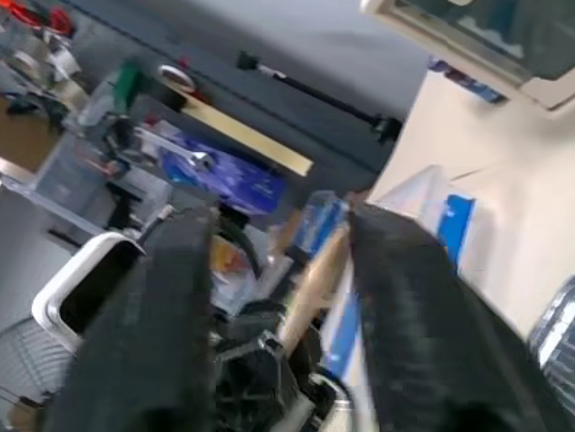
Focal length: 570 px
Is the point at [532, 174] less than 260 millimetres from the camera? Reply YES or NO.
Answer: NO.
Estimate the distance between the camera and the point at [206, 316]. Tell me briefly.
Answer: Close to 71 millimetres.
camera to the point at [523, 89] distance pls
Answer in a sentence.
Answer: The depth is 429 millimetres.
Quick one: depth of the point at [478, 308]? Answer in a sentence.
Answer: The point at [478, 308] sits about 71 millimetres away.
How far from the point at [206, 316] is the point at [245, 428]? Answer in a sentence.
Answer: It's about 147 millimetres.
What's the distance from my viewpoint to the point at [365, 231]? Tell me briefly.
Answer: About 85 millimetres.
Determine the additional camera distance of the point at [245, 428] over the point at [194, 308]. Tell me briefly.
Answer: Around 134 millimetres, I think.
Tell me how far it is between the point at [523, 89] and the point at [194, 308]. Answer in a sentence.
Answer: My estimate is 417 millimetres.
